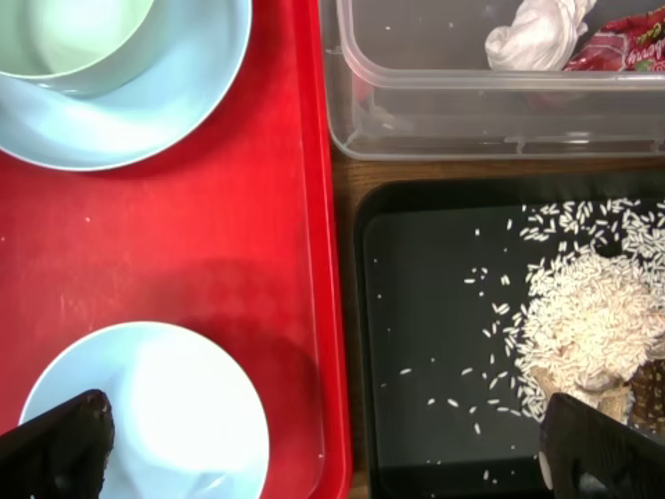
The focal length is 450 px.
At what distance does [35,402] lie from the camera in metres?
0.202

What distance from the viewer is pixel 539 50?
24.2 centimetres

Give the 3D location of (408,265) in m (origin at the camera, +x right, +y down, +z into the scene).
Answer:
(0.044, 0.009, 0.265)

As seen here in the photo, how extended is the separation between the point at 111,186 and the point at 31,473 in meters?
0.223

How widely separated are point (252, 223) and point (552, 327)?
0.604ft

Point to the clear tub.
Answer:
[553, 118]

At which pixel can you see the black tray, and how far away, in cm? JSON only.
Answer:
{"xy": [442, 320], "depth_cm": 26.2}

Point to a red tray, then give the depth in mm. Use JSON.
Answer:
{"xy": [97, 236], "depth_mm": 260}

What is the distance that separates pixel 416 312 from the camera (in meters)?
0.262

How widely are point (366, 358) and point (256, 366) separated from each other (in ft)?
0.205

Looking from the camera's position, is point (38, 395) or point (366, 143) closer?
point (38, 395)

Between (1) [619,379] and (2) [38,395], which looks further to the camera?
(1) [619,379]

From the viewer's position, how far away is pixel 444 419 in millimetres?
256

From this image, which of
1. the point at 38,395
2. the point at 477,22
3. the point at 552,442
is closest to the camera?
the point at 552,442

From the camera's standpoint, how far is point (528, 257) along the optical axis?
0.876ft

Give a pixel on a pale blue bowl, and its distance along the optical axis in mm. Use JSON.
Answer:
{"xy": [151, 416], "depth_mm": 247}

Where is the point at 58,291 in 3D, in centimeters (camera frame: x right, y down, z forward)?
(-15.8, 2.4, 25.6)

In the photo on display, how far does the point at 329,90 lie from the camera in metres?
0.265

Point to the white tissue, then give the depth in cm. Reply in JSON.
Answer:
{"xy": [539, 35], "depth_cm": 24.3}

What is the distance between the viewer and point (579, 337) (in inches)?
10.17

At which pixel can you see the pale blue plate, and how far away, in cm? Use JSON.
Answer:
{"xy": [165, 118], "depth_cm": 26.7}

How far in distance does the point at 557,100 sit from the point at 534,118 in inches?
1.20

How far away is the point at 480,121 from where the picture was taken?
0.762 feet
